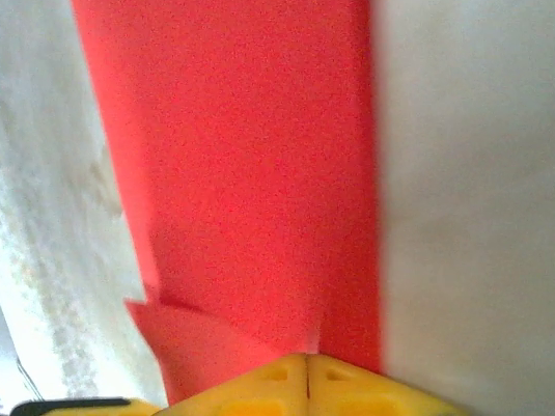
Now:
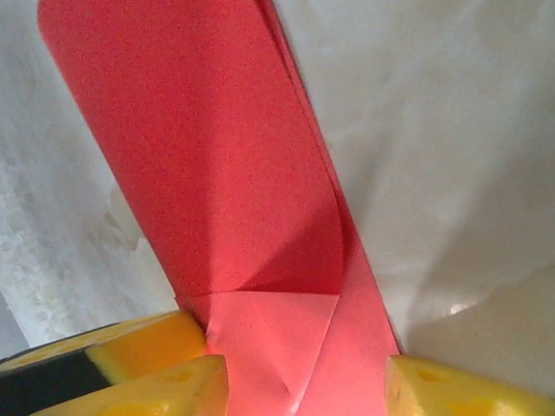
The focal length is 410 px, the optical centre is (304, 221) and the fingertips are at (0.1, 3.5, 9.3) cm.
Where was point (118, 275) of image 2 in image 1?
[94, 232]
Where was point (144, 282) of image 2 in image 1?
[122, 252]
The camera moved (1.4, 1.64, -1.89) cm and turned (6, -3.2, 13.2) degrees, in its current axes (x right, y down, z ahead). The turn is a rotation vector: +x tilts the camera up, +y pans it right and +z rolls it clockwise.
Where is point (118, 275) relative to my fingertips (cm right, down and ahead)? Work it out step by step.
In image 1: (94, 232)
Lens distortion: small
With the camera's turn undone = (94, 232) rotated by (-6, 3.2, -13.2) degrees = (132, 319)
Shift in y = 319 - 275 = 44 px
Pixels from centre = 319 - 221 = 98 px
Depth = (focal length × move down - pixels from centre × move ahead) / shift = (410 × 1.64 - 98 × (-1.89)) / 44 = (672.4 - (-185.22)) / 44 = 857.62 / 44 = 19.5 cm
Right of the camera = (x - centre x) × depth / focal length = (118 - 304) × 19.5 / 410 = -8.8 cm
Down from the camera = (y - centre y) × depth / focal length = (275 - 221) × 19.5 / 410 = 2.6 cm
From the fingertips = (right, down, depth) - fingertips = (-8.8, 2.6, 19.5) - (0.1, 3.5, 9.3) = (-8.9, -0.9, 10.2) cm
Between the fingers? no
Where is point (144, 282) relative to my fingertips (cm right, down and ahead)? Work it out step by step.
In image 1: (122, 252)
Lens distortion: small
With the camera's turn undone = (122, 252) rotated by (-6, 3.2, -13.2) degrees = (162, 332)
Shift in y = 332 - 282 = 50 px
Pixels from centre = 332 - 221 = 111 px
Depth = (focal length × move down - pixels from centre × move ahead) / shift = (410 × 1.64 - 111 × (-1.89)) / 50 = (672.4 - (-209.79)) / 50 = 882.19 / 50 = 17.6 cm
Right of the camera = (x - centre x) × depth / focal length = (144 - 304) × 17.6 / 410 = -6.9 cm
Down from the camera = (y - centre y) × depth / focal length = (282 - 221) × 17.6 / 410 = 2.6 cm
From the fingertips = (right, down, depth) - fingertips = (-6.9, 2.6, 17.6) - (0.1, 3.5, 9.3) = (-7.0, -0.9, 8.3) cm
Between the fingers? no
